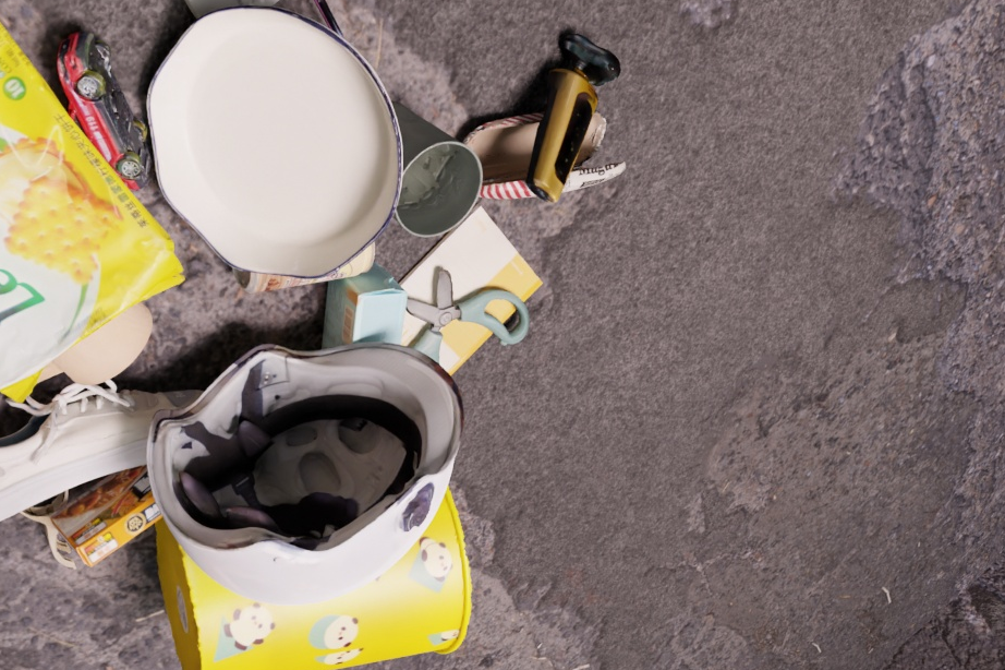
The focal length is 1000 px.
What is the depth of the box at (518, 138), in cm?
93.3
